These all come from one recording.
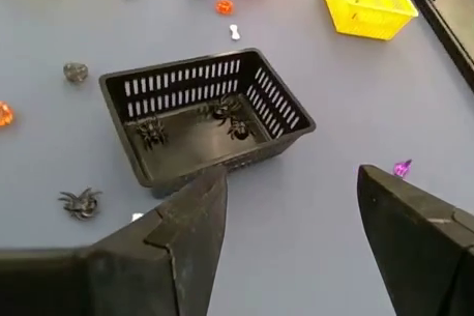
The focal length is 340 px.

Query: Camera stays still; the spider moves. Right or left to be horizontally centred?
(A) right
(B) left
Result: (A) right
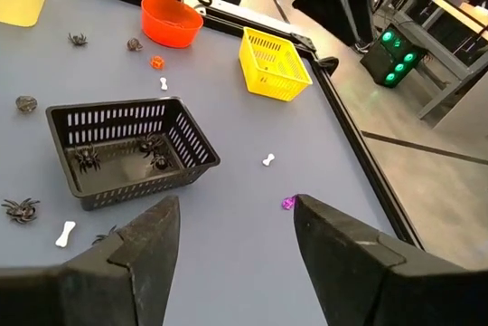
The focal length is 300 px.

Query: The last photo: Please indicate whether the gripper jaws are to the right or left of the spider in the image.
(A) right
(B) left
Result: (A) right
